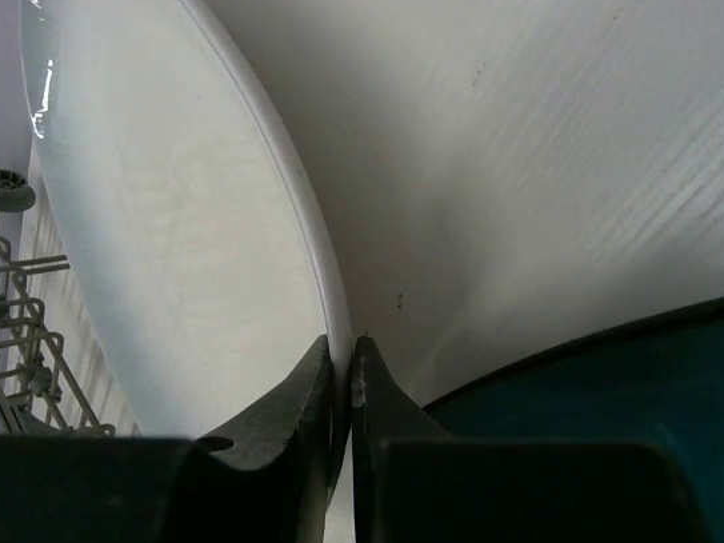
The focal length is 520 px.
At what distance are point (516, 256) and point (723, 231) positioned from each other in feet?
0.169

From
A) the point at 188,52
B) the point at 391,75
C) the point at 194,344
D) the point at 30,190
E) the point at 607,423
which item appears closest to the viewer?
the point at 607,423

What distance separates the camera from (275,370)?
8.46 inches

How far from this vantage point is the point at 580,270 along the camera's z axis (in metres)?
0.141

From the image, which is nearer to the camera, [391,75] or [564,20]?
[564,20]

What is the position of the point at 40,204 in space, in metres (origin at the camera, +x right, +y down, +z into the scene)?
(-0.240, -0.050, 0.391)

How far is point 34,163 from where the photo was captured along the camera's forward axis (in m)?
0.395

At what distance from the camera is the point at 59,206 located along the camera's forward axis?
0.986ft

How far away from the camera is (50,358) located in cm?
35.0

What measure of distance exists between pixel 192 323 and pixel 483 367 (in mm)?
155

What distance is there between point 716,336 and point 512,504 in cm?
9.7

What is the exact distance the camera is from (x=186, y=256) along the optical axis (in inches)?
9.98

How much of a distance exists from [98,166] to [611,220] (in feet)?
0.876

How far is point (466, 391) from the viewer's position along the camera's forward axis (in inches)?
5.72

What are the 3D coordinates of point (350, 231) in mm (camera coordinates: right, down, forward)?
(-4, -15, 196)

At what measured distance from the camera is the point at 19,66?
1.219 feet

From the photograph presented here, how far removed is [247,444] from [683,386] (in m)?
0.094

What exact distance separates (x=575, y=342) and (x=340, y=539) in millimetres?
147

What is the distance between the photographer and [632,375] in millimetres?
117

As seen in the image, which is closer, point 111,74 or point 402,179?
point 402,179

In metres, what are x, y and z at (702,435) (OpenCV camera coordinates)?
(0.074, 0.036, 0.110)

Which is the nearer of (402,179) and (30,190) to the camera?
(402,179)

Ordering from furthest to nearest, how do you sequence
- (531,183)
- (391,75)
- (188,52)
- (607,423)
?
1. (188,52)
2. (391,75)
3. (531,183)
4. (607,423)
